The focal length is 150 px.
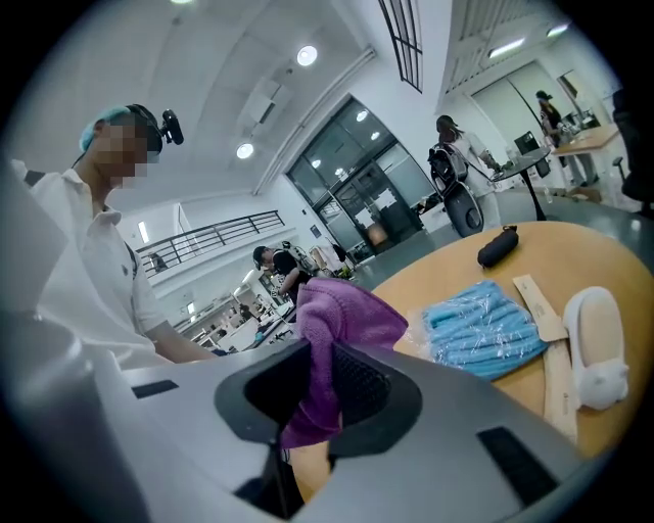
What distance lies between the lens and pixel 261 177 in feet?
17.301

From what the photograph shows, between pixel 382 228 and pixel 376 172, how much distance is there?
66.42 inches

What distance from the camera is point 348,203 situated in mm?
4752

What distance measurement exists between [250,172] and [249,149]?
149.6 centimetres

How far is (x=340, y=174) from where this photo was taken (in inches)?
175.13

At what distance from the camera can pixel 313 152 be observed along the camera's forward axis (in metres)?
4.539

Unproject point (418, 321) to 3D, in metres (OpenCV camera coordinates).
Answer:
(0.253, 0.149, 0.354)

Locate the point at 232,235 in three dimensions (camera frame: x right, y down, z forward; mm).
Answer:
(-2772, -897, 4339)

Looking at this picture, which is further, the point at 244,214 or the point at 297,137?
the point at 244,214

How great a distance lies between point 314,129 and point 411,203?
144.76 inches

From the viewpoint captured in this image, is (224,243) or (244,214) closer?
(224,243)

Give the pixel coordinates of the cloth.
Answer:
[328,328]

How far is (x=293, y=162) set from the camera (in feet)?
16.141

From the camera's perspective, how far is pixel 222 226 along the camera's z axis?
13.816ft

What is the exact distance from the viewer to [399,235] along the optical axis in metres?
4.351

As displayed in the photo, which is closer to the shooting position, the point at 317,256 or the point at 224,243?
the point at 224,243

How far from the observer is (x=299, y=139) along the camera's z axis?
4146 mm

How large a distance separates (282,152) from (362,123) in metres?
2.685
